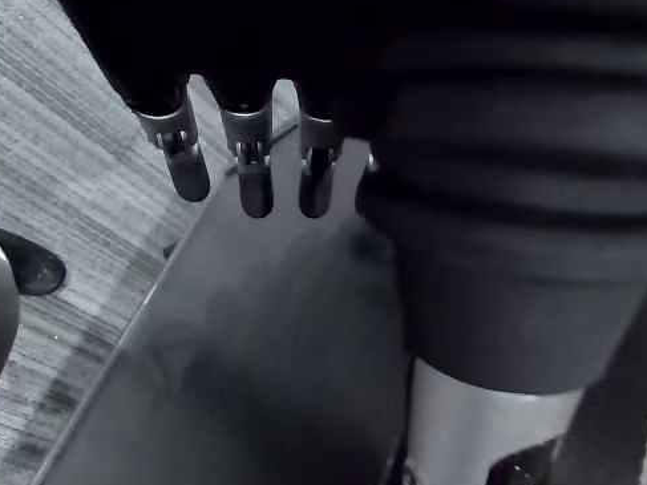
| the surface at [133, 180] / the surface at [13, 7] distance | 24.8 centimeters. |
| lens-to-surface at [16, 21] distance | 54.0 centimeters. |
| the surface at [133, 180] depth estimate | 60.3 centimeters. |
